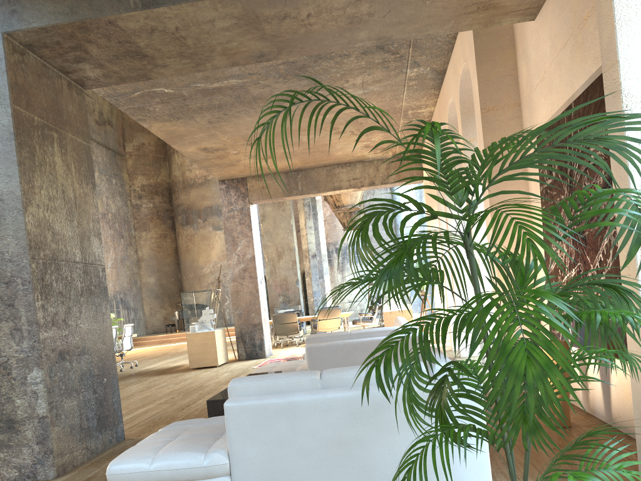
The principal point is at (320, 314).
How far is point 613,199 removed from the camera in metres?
1.71

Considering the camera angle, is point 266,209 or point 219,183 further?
point 266,209

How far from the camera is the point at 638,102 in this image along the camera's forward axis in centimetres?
245

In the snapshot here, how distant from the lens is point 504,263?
1.92m

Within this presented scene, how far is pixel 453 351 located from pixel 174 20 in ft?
22.7

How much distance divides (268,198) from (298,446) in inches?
365

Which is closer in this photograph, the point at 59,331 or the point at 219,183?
the point at 59,331

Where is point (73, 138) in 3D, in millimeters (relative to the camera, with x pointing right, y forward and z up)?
(-2151, 4793, 1534)

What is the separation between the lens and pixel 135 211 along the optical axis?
2607cm

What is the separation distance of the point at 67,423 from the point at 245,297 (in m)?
7.53

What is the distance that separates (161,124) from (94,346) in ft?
14.3

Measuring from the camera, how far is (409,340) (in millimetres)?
6059

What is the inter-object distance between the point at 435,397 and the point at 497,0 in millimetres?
3744

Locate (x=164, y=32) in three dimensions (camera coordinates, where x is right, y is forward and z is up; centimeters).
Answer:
(-119, 420, 215)

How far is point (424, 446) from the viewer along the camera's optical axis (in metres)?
1.66

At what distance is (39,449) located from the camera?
13.3 ft

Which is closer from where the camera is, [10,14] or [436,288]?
[10,14]

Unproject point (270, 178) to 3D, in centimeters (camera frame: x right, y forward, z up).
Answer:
(-104, 1154, 287)

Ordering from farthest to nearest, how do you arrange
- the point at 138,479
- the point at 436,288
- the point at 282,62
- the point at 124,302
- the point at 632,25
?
the point at 124,302 > the point at 436,288 > the point at 282,62 > the point at 138,479 > the point at 632,25

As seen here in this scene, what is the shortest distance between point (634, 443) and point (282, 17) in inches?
152

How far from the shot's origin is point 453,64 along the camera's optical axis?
256 inches

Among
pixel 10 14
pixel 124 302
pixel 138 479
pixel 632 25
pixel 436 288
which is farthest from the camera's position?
pixel 124 302

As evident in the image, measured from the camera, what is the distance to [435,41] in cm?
616
